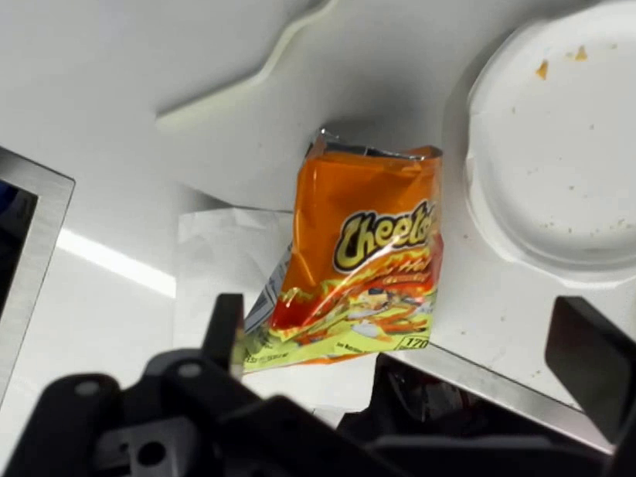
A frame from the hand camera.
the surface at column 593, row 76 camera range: 29.7 cm
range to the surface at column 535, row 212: 31.5 cm
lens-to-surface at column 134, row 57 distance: 29.9 cm
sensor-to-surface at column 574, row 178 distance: 31.0 cm
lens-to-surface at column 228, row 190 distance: 31.6 cm
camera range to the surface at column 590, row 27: 28.8 cm
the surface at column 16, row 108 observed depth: 30.7 cm
